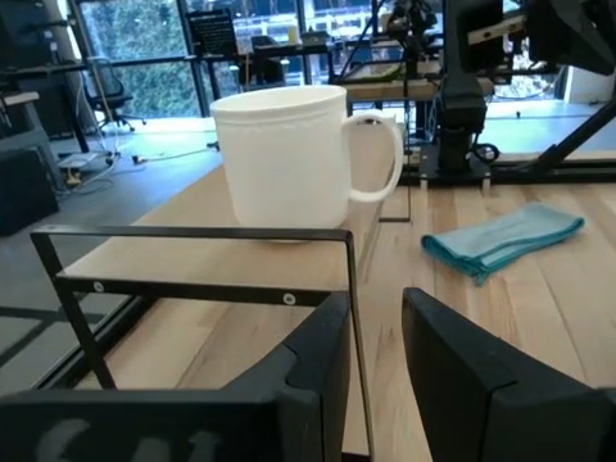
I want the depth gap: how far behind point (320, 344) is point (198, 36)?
3.82 meters
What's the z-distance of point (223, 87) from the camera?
4.58 meters
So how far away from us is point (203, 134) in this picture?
5.08 meters
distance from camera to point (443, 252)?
0.51 meters
